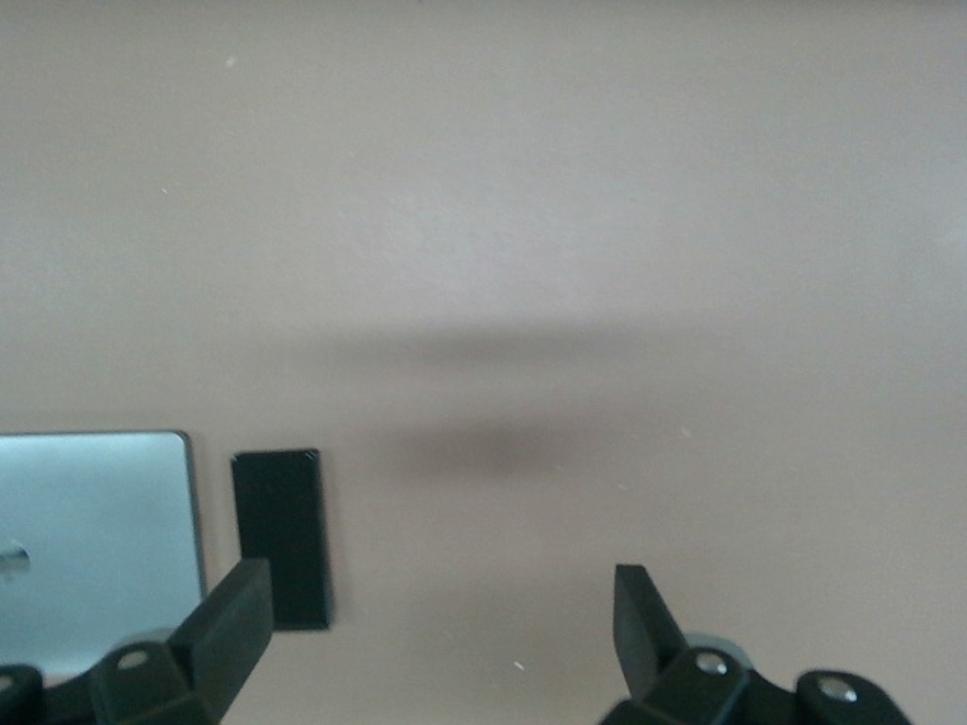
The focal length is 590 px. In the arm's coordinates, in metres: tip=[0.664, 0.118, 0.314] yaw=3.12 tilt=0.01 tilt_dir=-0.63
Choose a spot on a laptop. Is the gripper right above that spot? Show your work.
Laptop: at (98, 521)
Where the gripper would land: (474, 396)
Offset right in the image ≈ -0.313 m
Offset up in the image ≈ -0.102 m
Image right, in the arm's axes = (cos(yaw), sin(yaw)) = (cos(3.12), sin(3.12)) = (-1.000, 0.022)
Image up, in the arm's axes = (-sin(yaw), cos(yaw)) = (-0.022, -1.000)
Move = offset right × image right + offset up × image up = -0.313 × (-1.000, 0.022) + (-0.102) × (-0.022, -1.000) = (0.315, 0.095) m
New position = tip + move = (0.664, 0.118) + (0.315, 0.095) = (0.979, 0.213) m
Length of the move = √(0.315² + 0.095²) = 0.329 m
Lined up (within 0.02 m)? 0.329 ≥ 0.02, so no
